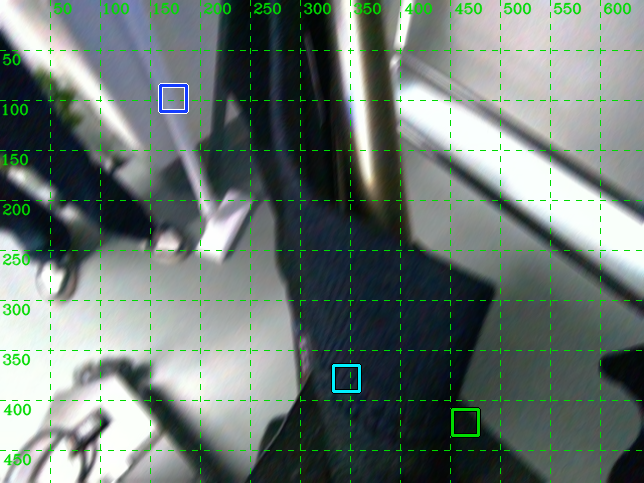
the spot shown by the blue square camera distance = 34.5in.
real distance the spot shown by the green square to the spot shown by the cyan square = 0.9in.
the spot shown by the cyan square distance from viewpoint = 2.4in.
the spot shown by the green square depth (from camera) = 2.6in.
